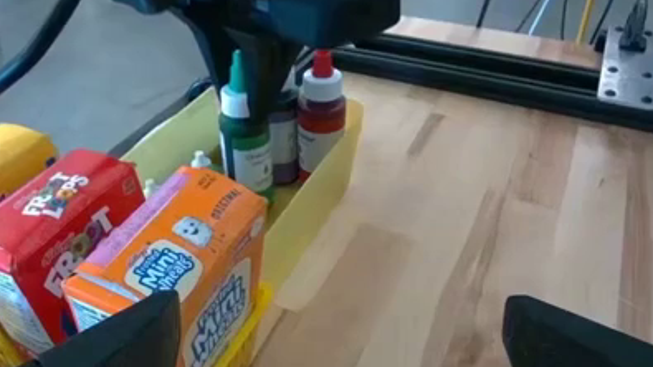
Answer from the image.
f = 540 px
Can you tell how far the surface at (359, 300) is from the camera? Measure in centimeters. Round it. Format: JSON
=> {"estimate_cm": 34}
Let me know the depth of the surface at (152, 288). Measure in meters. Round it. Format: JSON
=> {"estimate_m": 0.17}
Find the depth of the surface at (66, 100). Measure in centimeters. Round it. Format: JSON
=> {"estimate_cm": 230}
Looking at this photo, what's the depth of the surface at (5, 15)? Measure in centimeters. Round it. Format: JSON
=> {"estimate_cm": 306}
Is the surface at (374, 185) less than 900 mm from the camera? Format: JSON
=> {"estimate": true}
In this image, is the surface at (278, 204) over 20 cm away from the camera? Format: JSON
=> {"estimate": true}
